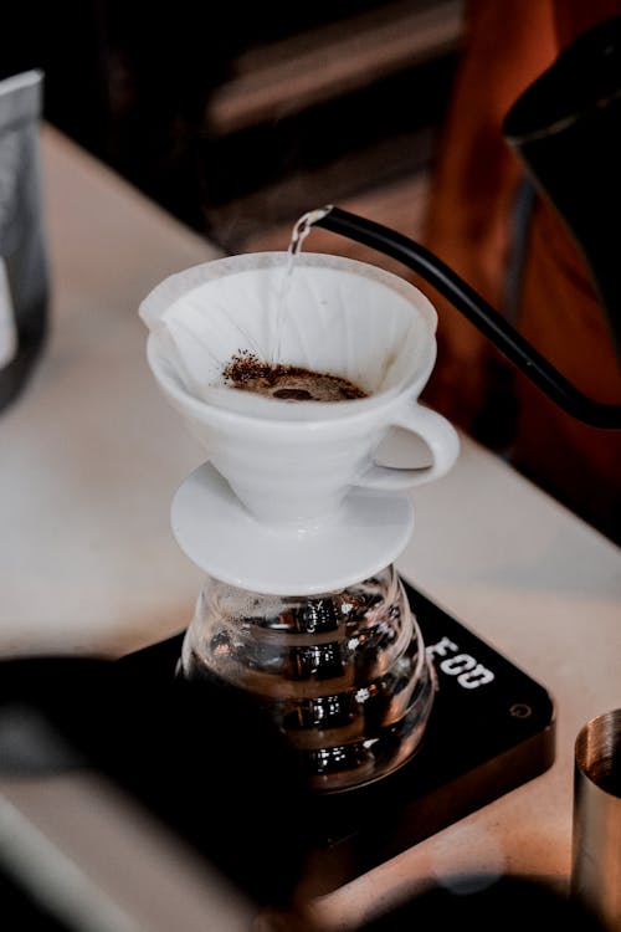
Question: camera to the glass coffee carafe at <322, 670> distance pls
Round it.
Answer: About 0.84 meters

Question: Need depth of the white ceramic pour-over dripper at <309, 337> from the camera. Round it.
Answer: About 0.82 meters

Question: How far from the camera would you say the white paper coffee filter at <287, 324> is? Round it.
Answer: About 0.81 meters

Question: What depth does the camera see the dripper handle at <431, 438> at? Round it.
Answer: About 0.77 meters

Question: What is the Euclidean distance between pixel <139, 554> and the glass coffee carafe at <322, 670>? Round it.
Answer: About 0.22 meters

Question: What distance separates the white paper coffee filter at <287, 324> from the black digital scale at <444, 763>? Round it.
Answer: About 0.20 meters

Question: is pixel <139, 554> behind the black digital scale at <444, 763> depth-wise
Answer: Yes

